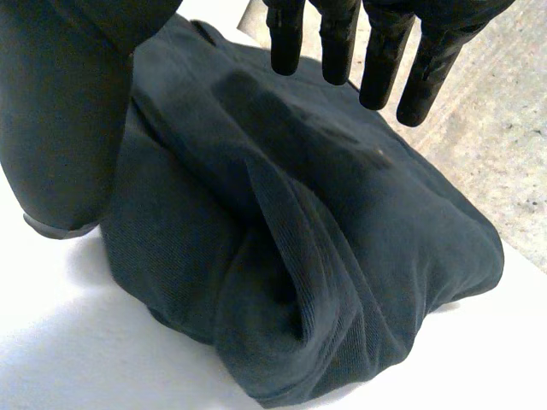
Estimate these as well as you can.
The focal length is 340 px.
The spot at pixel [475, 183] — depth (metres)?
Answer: 0.602
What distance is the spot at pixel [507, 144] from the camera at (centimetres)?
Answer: 56.9
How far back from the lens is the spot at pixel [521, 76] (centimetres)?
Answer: 55.0
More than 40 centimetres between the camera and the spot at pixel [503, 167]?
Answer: Yep.
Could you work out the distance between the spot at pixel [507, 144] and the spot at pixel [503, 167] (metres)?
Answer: 0.039
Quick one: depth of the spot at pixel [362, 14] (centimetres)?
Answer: 70.0
